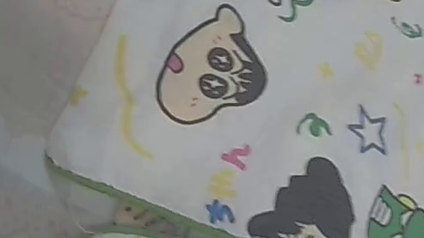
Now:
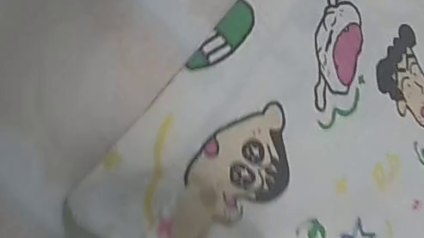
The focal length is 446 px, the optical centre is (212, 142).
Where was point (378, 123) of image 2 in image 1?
[345, 5]
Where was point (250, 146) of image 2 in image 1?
[215, 54]
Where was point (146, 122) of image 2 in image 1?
[100, 52]
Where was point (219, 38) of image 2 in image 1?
out of view
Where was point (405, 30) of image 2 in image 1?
out of view
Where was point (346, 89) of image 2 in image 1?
out of view
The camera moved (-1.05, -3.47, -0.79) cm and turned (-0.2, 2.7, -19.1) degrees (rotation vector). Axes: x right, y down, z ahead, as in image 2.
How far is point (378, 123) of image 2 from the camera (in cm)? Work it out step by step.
Match in image 1: (345, 5)
Lens distortion: too large to triangulate
Depth ≈ 22.1 cm
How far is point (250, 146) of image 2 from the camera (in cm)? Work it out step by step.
Match in image 1: (215, 54)
Lens distortion: small
Without the rotation = (215, 54) rotated by (0.2, -2.7, 19.1) degrees = (223, 55)
Shift in y = 55 - 146 = -91 px
Pixels from centre = 55 - 142 = -87 px
Depth = (focal length · move down - pixels from centre · move ahead) / shift = (446 · (-3.47) - (-87) · (-0.79)) / (-91) = (-1547.62 - 68.73) / (-91) = -1616.35 / (-91) = 17.8 cm
